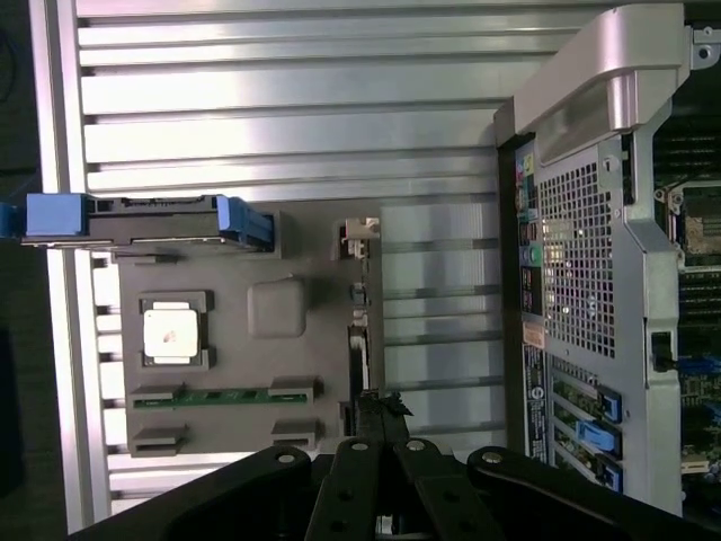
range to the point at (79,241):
0.218 m
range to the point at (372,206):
0.374 m
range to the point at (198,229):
0.219 m
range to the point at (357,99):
0.374 m
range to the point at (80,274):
0.372 m
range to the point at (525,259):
0.352 m
